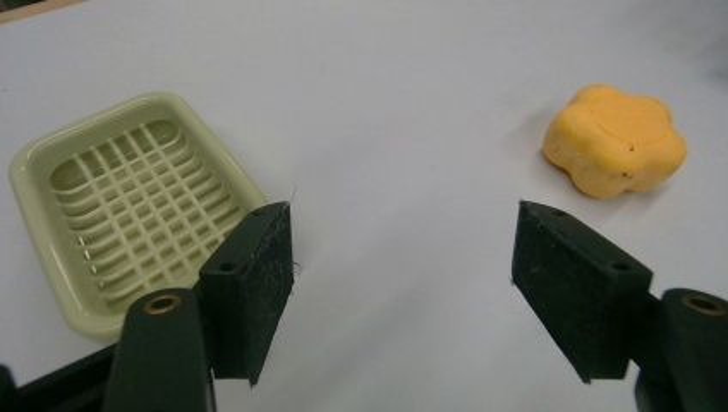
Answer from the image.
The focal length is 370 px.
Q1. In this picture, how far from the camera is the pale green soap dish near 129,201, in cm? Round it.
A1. 18

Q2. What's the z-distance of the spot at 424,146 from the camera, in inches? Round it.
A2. 9

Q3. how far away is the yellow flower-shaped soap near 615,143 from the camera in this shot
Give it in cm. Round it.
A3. 18

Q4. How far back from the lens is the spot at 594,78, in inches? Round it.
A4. 10

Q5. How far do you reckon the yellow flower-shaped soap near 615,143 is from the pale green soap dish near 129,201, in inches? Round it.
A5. 9

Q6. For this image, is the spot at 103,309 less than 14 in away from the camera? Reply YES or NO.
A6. YES

